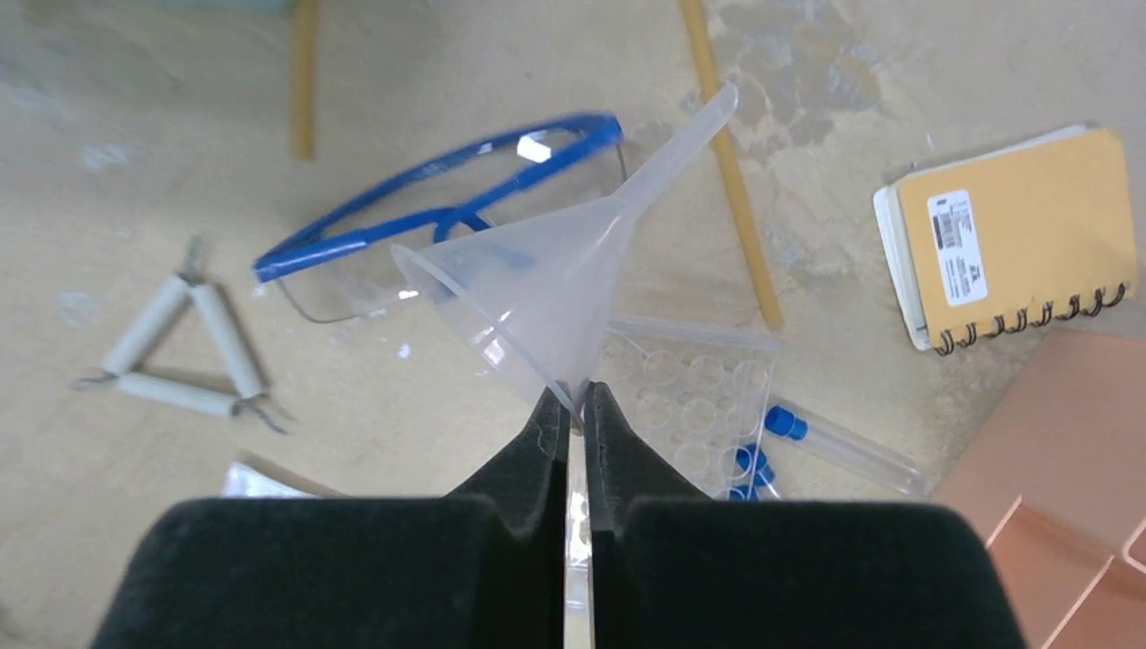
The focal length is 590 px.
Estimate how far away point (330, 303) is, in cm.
27.0
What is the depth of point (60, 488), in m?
0.278
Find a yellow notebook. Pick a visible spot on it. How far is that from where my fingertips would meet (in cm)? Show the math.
Where the fingertips would meet: at (577, 394), depth ~ 15.0 cm
Yellow notebook: at (1004, 223), depth ~ 26.5 cm
Forward = object depth - fingertip depth = 26.5 - 15.0 = 11.5 cm
Right of the fingertips ~ 19.3 cm
Down from the fingertips ~ -6.5 cm
Total distance = sqrt(forward**2 + right**2 + down**2) = sqrt(11.5**2 + 19.3**2 + (-6.5)**2) = 23.4 cm
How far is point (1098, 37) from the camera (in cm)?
26.5
